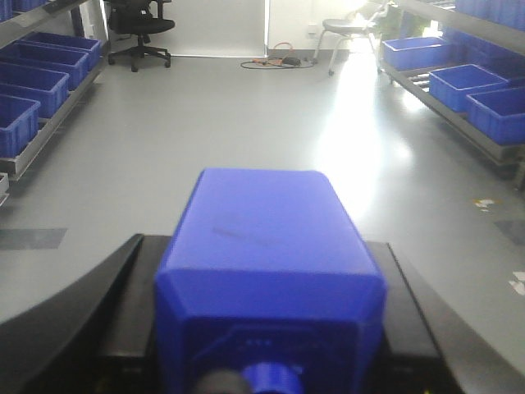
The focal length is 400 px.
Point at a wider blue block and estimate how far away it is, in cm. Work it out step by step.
Position in the image: (268, 278)
Edge pixels: (156, 281), (384, 281)
Span in pixels = 384 - 156 = 228 px
True span: about 4.2 cm
Depth = focal length * true span / span in pixels = 400 * 4.2 / 228 = 7.4 cm
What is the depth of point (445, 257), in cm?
162.6
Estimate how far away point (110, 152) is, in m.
2.36
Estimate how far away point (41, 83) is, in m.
2.37
